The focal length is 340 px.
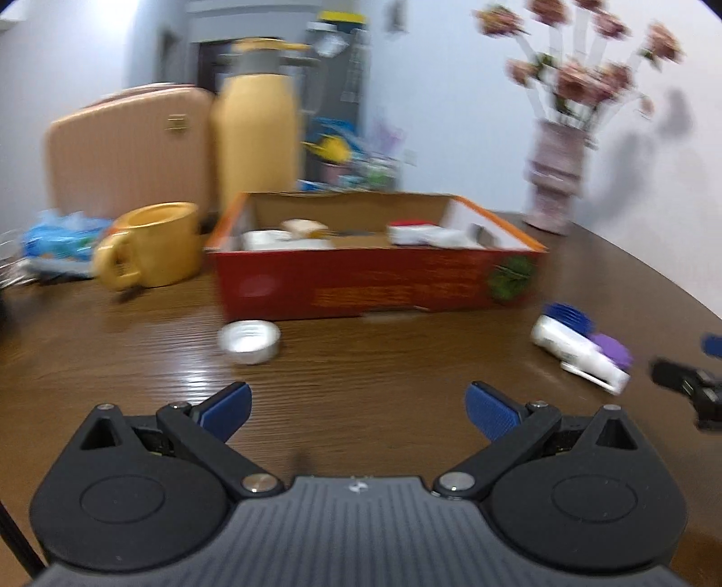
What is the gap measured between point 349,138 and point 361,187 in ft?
1.736

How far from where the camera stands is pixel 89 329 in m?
0.258

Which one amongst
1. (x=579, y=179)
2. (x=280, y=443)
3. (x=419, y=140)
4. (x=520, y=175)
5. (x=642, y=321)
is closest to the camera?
(x=280, y=443)

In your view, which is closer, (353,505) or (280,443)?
(353,505)

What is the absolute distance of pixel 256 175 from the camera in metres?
0.464

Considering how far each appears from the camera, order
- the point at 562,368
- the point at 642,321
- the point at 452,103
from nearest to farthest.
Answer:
the point at 562,368 < the point at 642,321 < the point at 452,103

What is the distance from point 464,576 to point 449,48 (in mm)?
1782

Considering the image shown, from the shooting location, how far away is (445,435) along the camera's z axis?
20.0cm

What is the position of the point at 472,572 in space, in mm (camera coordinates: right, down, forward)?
(17, 40, 36)

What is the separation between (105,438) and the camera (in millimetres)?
72

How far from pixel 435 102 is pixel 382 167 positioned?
0.580 m

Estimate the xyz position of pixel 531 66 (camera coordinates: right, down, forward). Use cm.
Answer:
(34.9, -47.8, 49.6)

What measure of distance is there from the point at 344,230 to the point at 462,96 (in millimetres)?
1197

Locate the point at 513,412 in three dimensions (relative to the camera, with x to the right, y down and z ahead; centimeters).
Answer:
(5.1, 3.7, 9.9)

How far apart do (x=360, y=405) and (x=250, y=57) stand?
0.492 metres

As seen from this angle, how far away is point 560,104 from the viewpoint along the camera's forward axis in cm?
48.2

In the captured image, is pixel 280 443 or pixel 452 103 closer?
pixel 280 443

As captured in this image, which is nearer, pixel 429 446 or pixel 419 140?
pixel 429 446

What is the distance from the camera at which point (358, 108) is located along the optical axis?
8.751 ft

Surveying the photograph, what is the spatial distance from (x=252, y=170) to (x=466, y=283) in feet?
1.142

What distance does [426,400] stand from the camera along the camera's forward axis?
0.227 metres

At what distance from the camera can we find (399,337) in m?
0.290

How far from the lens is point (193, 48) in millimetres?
3110
